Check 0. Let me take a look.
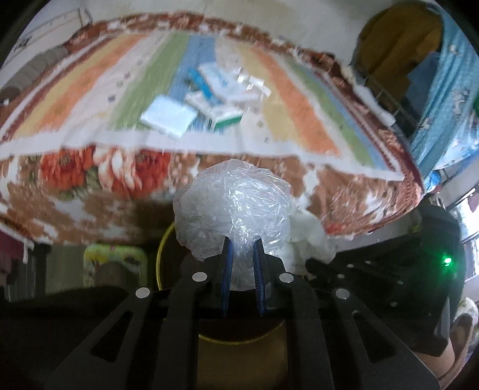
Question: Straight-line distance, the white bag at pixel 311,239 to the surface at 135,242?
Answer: 479 millimetres or so.

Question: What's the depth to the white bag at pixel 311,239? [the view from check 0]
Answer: Close to 196 millimetres.

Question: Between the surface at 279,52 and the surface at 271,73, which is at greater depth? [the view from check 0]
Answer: The surface at 279,52 is more distant.

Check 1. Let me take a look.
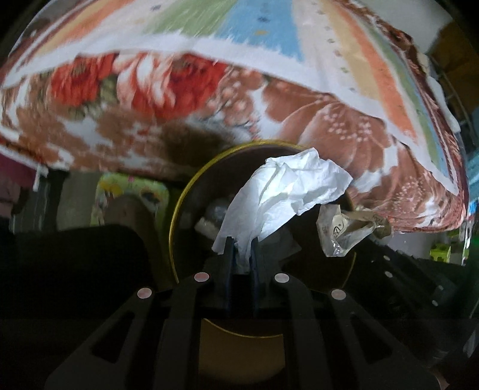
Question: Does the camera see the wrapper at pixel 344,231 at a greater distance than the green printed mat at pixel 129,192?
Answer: No

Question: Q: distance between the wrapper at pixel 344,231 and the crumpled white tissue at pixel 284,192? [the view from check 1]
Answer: It's about 67 millimetres.

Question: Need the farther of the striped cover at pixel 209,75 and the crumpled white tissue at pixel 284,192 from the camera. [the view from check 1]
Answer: The striped cover.

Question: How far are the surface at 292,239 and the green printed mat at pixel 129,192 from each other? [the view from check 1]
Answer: They're about 400 millimetres apart.

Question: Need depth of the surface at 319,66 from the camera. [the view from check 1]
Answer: 188 millimetres or so.

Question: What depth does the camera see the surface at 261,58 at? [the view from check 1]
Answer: 165 millimetres.

